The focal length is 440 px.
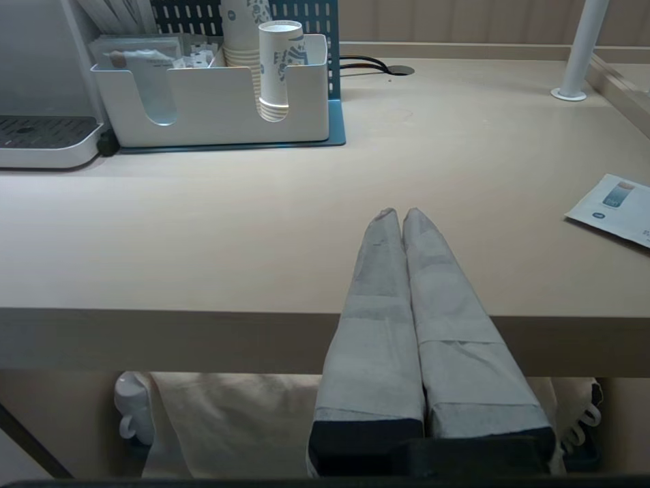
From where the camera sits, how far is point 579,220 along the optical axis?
17.90 inches

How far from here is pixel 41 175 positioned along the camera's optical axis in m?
0.573

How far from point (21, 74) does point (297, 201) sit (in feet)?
1.356

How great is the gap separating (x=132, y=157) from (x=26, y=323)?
262mm

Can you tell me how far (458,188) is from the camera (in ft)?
1.688

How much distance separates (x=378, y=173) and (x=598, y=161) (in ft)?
0.955

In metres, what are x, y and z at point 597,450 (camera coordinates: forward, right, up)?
(0.690, 0.451, -0.342)

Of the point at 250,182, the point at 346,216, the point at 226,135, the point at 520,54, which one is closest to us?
the point at 346,216

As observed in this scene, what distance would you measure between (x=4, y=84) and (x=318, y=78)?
417 millimetres

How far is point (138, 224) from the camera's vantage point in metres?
0.485

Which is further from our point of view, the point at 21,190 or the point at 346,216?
the point at 21,190

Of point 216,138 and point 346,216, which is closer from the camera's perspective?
point 346,216

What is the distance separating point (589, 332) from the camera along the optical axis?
0.366m

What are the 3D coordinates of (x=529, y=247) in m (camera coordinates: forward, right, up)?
(0.427, 0.204, -0.003)

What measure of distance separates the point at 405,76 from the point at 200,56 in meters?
0.399

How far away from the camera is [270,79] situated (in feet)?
1.844

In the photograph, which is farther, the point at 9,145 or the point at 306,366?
the point at 9,145

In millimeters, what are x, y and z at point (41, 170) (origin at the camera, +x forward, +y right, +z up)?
(584, -353, 92)

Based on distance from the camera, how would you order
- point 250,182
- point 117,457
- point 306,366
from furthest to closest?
point 117,457 → point 250,182 → point 306,366

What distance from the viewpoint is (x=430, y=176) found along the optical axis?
1.768 feet

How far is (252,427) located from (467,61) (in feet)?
2.603

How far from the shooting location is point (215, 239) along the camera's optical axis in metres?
0.458

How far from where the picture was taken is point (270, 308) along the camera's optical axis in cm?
38.1
